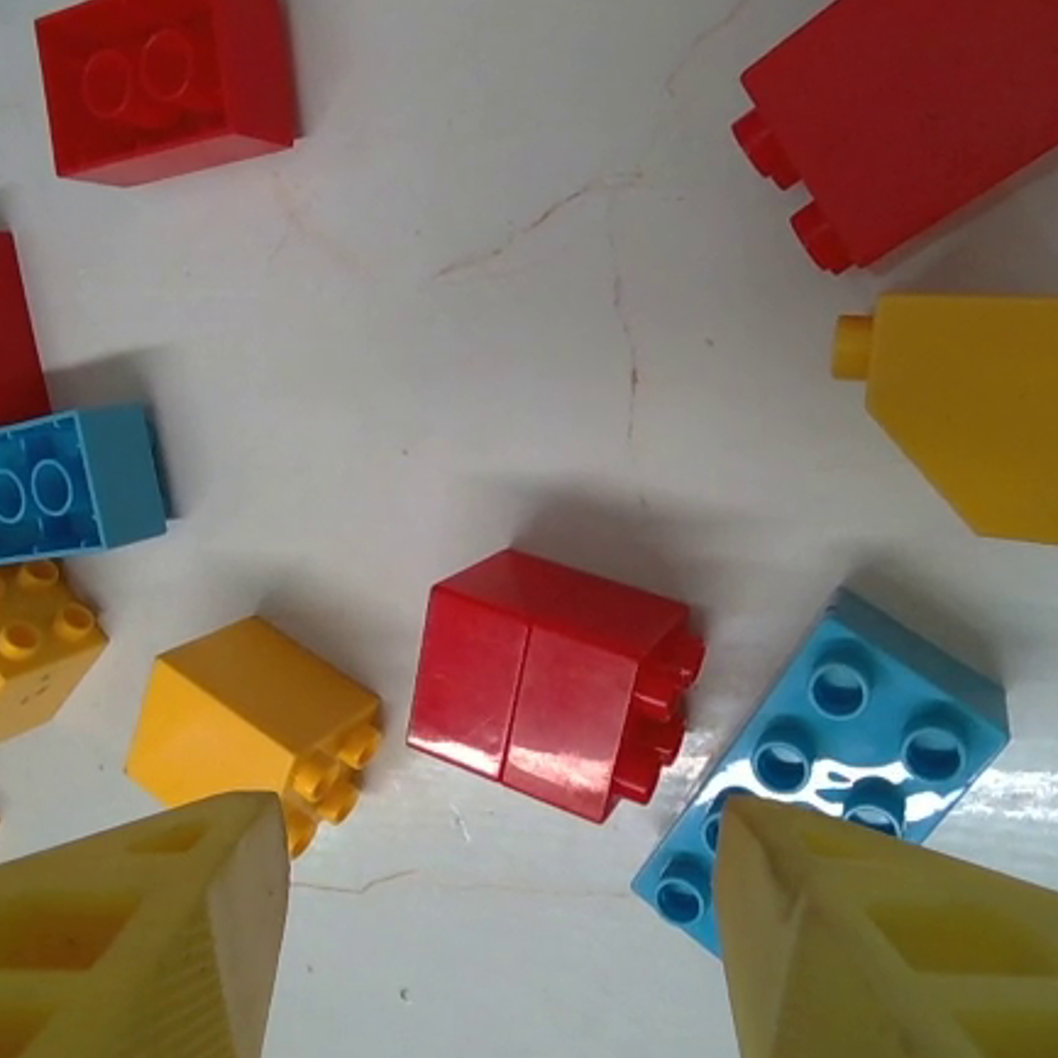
94 millimetres of clearance, enough for the red lego located at (555, 682)?
yes
The red lego located at (555, 682) is how far from the light blue lego located at (824, 756)?
44 millimetres
